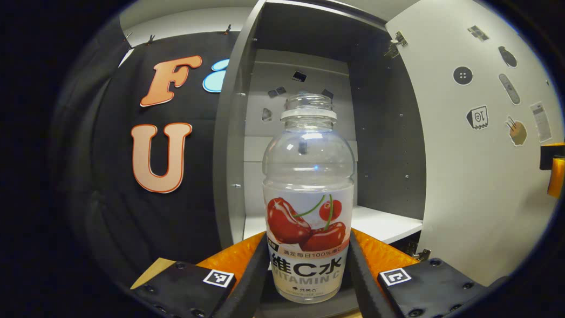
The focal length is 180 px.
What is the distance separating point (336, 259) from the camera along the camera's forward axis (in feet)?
0.309

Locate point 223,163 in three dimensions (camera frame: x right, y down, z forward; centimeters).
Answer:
(-6.0, 0.5, 16.9)

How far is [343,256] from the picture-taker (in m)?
0.099

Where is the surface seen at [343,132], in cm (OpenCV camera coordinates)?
(20.0, -10.1, 53.5)

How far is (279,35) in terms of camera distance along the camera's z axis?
1.360 feet

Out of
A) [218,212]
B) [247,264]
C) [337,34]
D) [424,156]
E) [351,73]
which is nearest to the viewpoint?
[247,264]

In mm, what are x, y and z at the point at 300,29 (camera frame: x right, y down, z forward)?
(36, -436, 377)

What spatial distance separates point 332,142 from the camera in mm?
99

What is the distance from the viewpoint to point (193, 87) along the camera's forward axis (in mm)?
636

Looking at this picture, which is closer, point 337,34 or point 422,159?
point 422,159

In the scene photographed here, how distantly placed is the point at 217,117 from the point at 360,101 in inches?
19.47

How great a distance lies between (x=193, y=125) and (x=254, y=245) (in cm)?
63.6

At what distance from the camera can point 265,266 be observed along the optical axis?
105mm

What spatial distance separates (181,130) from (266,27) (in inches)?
20.25

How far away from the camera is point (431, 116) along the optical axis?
0.229 meters

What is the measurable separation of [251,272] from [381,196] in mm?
435

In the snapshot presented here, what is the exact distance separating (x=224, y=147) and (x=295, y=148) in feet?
0.326

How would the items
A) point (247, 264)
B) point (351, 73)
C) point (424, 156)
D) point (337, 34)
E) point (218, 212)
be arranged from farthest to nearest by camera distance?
point (351, 73) > point (337, 34) > point (424, 156) > point (218, 212) > point (247, 264)

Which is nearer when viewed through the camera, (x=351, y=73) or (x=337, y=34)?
(x=337, y=34)

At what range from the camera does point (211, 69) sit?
2.177 feet

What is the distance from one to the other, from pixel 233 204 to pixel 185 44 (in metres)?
1.030

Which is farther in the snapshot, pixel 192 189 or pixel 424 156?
pixel 192 189

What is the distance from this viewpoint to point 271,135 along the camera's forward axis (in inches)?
19.45
